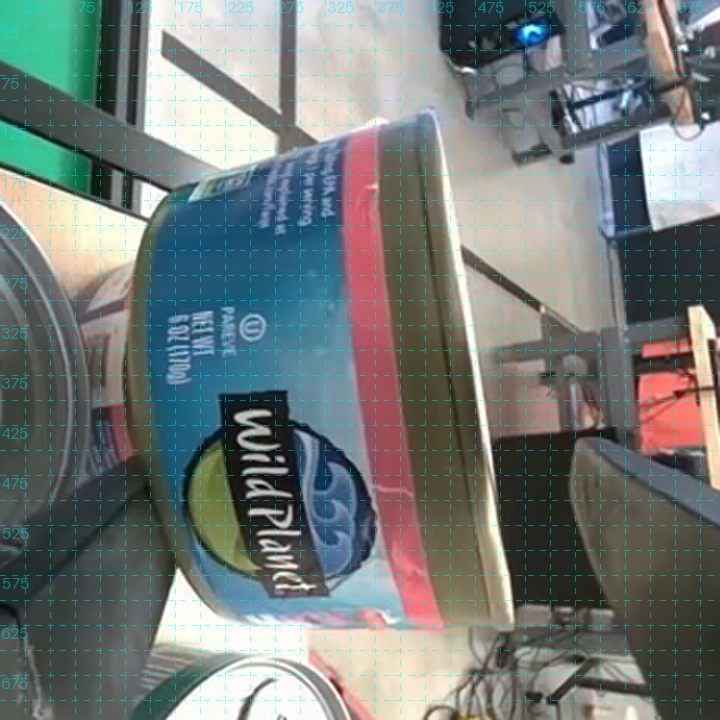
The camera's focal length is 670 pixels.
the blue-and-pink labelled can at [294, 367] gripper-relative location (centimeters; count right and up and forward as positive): [-1.5, 2.5, -1.7]
